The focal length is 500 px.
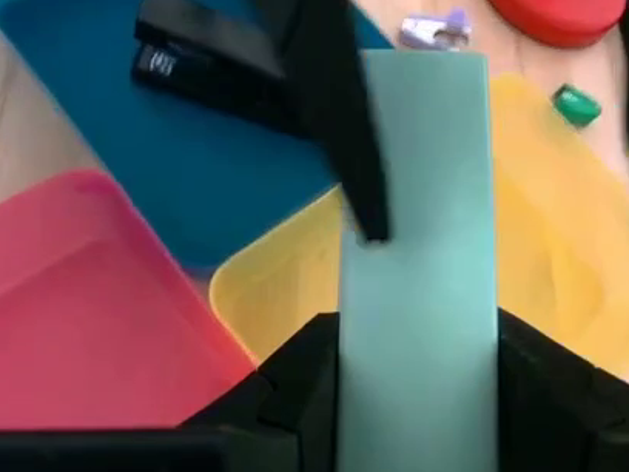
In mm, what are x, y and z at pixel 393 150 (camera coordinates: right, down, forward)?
(15, -16, 91)

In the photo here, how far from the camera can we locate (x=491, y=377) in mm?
81

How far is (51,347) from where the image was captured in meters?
0.281

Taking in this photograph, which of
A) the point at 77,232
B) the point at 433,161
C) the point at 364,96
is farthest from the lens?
the point at 77,232

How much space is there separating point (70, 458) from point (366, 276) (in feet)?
0.188

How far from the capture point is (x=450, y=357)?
8.2 cm

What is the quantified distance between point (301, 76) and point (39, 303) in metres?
0.273

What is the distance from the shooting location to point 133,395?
280mm

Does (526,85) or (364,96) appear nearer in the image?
(364,96)

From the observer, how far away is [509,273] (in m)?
0.347

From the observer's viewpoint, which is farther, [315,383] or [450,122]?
[450,122]

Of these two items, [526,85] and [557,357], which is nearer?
[557,357]

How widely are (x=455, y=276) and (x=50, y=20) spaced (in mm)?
362

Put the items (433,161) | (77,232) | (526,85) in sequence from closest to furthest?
(433,161) < (77,232) < (526,85)

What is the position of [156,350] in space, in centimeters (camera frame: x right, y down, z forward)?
(-8.9, 6.5, 29.0)

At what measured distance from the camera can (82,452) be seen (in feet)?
0.117

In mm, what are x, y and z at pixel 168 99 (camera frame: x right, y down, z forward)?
(-97, -91, 343)

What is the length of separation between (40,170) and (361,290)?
288 millimetres

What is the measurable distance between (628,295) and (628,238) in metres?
0.043

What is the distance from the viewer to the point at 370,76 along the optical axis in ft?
0.308

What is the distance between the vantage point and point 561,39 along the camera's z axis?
0.425m

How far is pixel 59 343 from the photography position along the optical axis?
0.926ft
